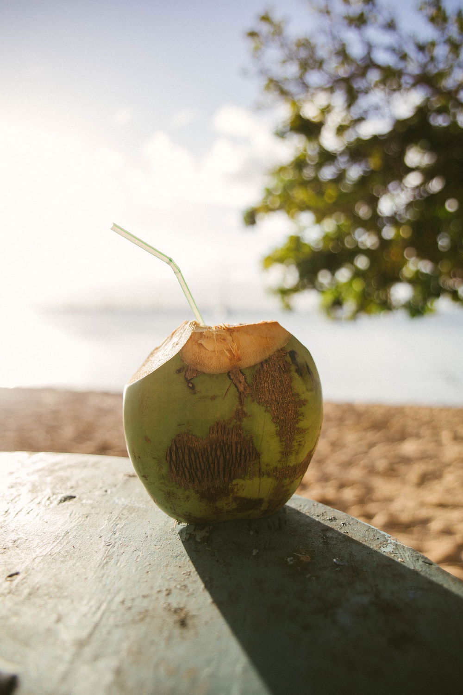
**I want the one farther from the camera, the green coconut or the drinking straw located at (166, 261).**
drinking straw

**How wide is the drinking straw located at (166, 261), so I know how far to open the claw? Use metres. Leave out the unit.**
0.005

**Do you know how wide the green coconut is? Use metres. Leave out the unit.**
0.161

